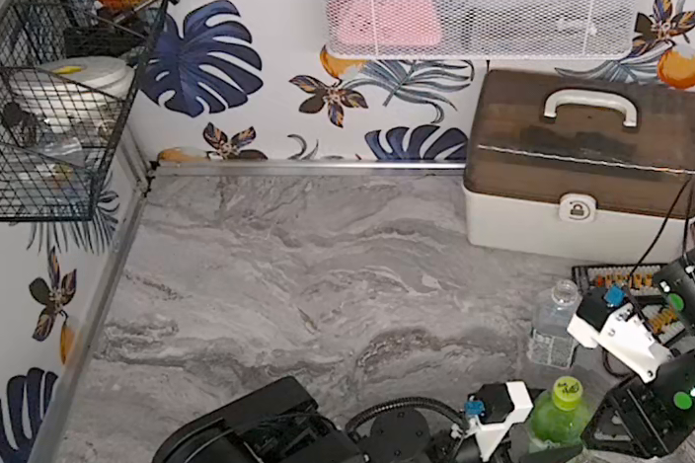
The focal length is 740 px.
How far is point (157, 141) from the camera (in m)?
1.244
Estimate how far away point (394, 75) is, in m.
1.148
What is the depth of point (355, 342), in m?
1.032
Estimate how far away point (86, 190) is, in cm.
76.5
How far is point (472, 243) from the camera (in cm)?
112.3
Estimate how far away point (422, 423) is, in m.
0.709
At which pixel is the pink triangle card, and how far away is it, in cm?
(396, 8), 92.0 cm
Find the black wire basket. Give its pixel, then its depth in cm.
(24, 113), 84.1 cm
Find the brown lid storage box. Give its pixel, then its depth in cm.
(555, 165), 96.8 cm
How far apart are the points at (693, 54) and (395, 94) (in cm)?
46.0
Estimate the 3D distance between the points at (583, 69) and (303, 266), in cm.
52.3
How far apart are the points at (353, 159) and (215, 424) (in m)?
0.806
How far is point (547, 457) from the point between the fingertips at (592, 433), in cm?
7.5
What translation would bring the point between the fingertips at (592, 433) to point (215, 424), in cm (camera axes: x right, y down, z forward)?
-30.5, -4.9, -17.1
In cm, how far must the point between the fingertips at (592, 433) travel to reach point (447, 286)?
43.1
